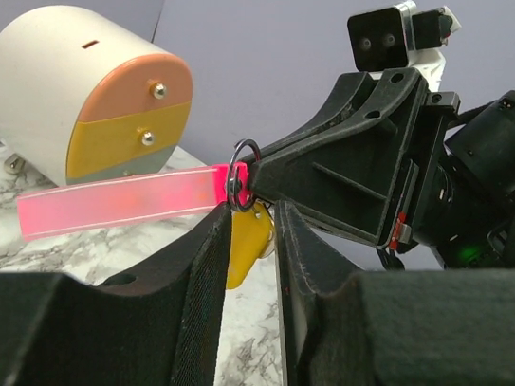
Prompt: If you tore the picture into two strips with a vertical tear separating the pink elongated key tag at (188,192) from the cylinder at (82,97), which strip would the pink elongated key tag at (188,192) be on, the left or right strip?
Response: right

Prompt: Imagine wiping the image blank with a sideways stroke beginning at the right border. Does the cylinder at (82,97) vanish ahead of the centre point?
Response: no

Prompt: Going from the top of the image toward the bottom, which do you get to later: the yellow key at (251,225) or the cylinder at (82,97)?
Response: the yellow key

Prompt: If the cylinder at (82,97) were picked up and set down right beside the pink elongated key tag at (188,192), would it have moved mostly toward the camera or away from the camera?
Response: toward the camera

